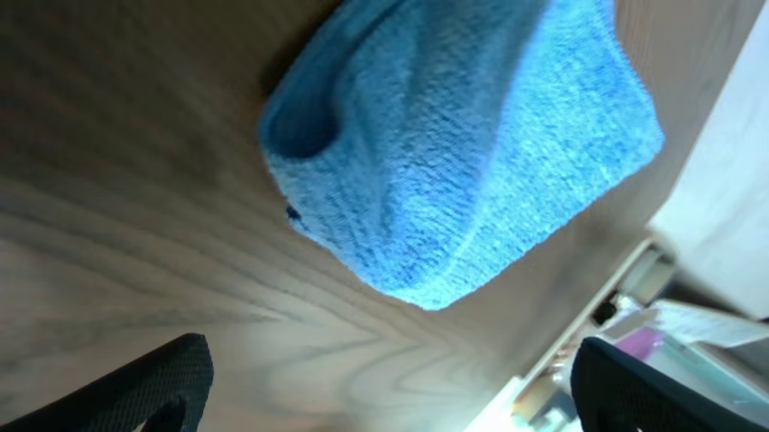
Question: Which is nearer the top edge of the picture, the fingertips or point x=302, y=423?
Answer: the fingertips

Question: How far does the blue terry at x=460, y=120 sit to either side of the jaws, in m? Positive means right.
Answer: 0.023

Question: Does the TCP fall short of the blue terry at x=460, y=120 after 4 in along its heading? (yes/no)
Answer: no

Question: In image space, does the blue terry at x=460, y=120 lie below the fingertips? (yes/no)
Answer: no

